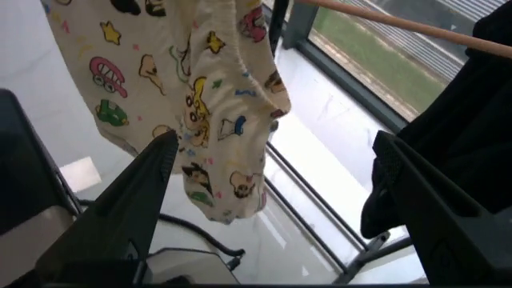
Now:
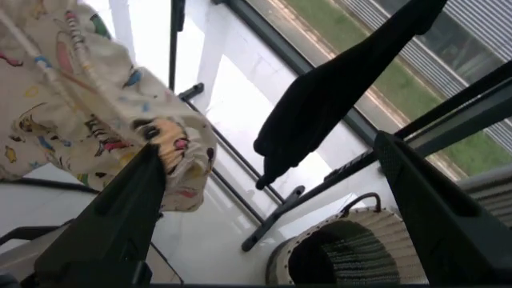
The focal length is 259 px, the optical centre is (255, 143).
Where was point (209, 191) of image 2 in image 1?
[285, 230]
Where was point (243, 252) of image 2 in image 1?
out of view
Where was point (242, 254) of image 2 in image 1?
out of view
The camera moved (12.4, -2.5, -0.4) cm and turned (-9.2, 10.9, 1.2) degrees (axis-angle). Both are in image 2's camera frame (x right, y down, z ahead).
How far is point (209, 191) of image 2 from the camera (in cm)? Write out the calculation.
Match in image 1: (285, 230)
Lens distortion: small
With the camera's turn undone = (285, 230) rotated by (9.2, -10.9, -1.2) degrees = (237, 185)
Disparity in x = 237 - 209 = 28 px
Pixels from centre = 237 - 255 = -18 px
Depth = (focal length * move right - pixels from centre * move ahead) / disparity = (259 * 12.4 - (-18) * (-0.4)) / 28 = (3211.6 - 7.2) / 28 = 3204.4 / 28 = 114.4 cm
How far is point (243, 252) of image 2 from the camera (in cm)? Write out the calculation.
Match in image 1: out of view, so can't triangulate
Estimated depth ~ 106.0 cm
